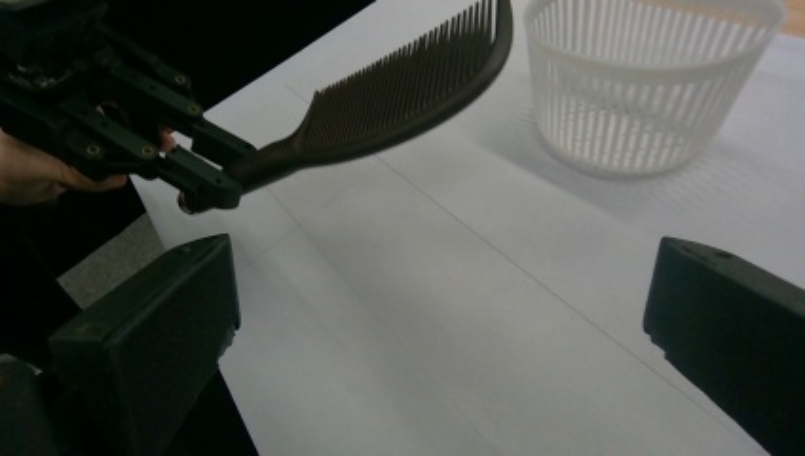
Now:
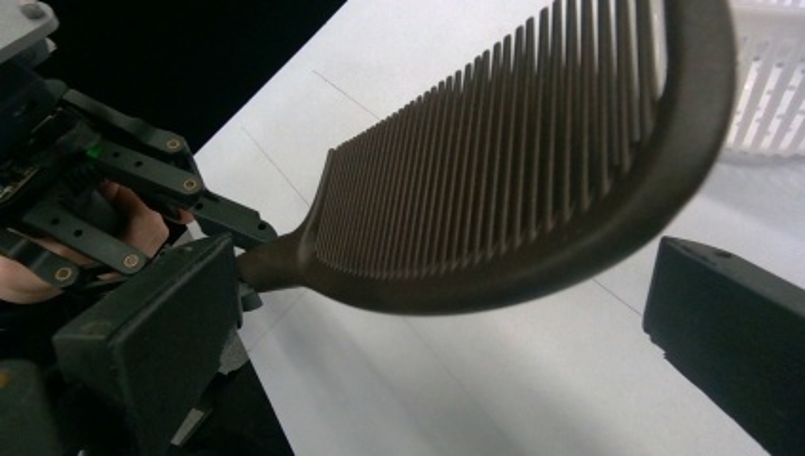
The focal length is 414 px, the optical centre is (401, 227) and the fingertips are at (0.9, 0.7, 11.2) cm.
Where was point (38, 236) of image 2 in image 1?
[73, 121]
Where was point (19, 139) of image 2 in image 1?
[64, 46]
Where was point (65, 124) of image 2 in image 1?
[97, 45]
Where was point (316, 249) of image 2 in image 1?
[307, 143]
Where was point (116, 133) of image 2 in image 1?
[136, 62]
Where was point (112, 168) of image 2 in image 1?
[130, 86]
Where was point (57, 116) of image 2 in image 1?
[92, 38]
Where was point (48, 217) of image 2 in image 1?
[79, 109]
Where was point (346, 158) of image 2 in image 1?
[333, 92]
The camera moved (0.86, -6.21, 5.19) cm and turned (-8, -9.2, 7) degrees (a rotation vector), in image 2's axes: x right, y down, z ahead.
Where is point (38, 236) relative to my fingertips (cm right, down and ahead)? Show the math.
In image 1: (73, 121)
Lens distortion: small
With the camera's turn undone = (73, 121) rotated by (8, 9.2, -7) degrees = (148, 107)
Disparity in y = 107 - 236 = -129 px
Pixels from centre = 107 - 227 = -120 px
Depth = (focal length · move down - pixels from centre · move ahead) / disparity = (414 · (-6.21) - (-120) · 5.19) / (-129) = (-2570.94 - (-622.8)) / (-129) = -1948.14 / (-129) = 15.1 cm
Right of the camera ≈ -13.4 cm
Down from the camera ≈ 0.3 cm
From the fingertips = (right, down, depth) - fingertips = (-13.4, 0.3, 15.1) - (0.9, 0.7, 11.2) = (-14.3, -0.4, 3.9) cm
Would the fingertips close on that exact spot? no
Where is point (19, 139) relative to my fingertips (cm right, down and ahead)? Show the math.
In image 1: (64, 46)
Lens distortion: small
With the camera's turn undone = (64, 46) rotated by (8, 9.2, -7) degrees = (125, 36)
Disparity in x = 125 - 19 = 106 px
Pixels from centre = 125 - 401 = -276 px
Depth = (focal length · move right - pixels from centre · move ahead) / disparity = (414 · 0.86 - (-276) · 5.19) / 106 = (356.04 - (-1432.44)) / 106 = 1788.48 / 106 = 16.9 cm
Right of the camera = (x - centre x) · depth / focal length = (19 - 401) · 16.9 / 414 = -15.6 cm
Down from the camera = (y - centre y) · depth / focal length = (139 - 227) · 16.9 / 414 = -3.6 cm
From the fingertips = (right, down, depth) - fingertips = (-15.6, -3.6, 16.9) - (0.9, 0.7, 11.2) = (-16.5, -4.3, 5.7) cm
Would the fingertips close on that exact spot? no
